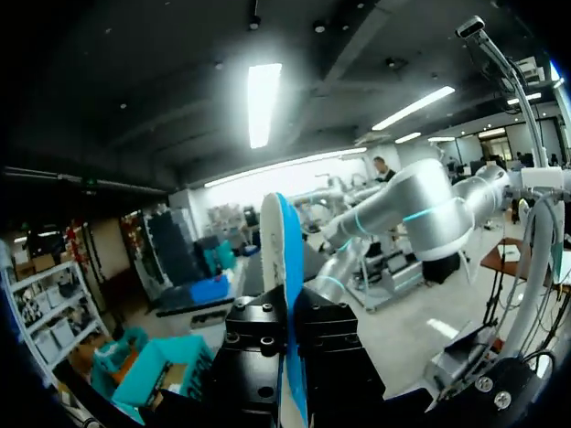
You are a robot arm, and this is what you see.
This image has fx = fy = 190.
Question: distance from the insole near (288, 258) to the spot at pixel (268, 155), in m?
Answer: Roughly 4.764 m.

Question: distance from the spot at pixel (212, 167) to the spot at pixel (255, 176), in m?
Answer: Roughly 1.135 m.

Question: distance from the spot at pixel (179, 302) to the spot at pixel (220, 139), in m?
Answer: Roughly 3.259 m.

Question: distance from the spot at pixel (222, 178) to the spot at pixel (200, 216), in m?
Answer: Roughly 1.165 m.

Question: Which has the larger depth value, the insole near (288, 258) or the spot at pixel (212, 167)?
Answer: The spot at pixel (212, 167) is deeper.

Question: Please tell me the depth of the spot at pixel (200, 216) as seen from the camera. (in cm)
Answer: I'd estimate 481.7 cm.

